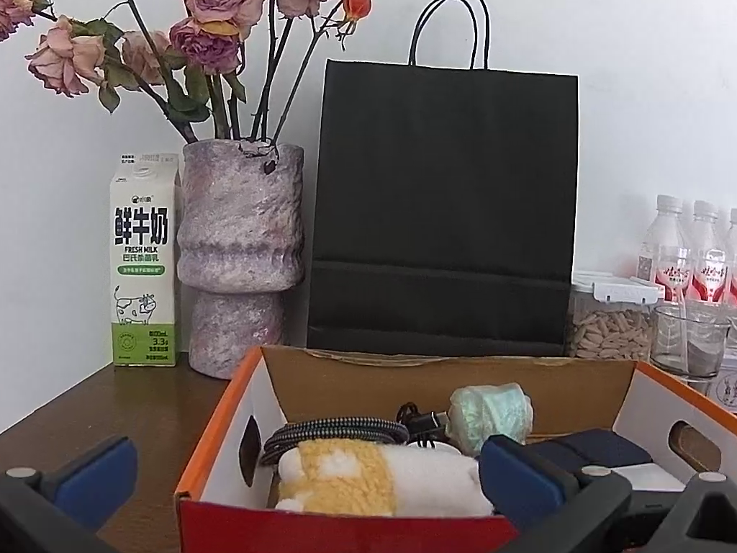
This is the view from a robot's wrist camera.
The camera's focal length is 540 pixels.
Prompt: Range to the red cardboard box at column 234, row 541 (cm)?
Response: 19.5

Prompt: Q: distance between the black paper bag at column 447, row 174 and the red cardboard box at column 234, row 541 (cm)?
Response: 40.1

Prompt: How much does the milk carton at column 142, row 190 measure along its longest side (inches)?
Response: 9.1

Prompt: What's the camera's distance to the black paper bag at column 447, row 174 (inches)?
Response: 19.3

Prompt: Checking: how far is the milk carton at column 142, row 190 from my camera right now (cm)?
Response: 54.5

